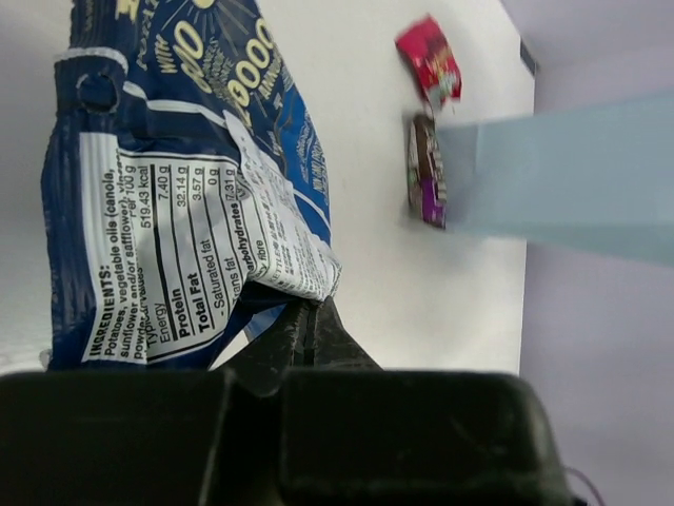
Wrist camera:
closer to viewer the chip bag near (185, 178) vs the red packet - The chip bag.
the red packet span - 84 mm.
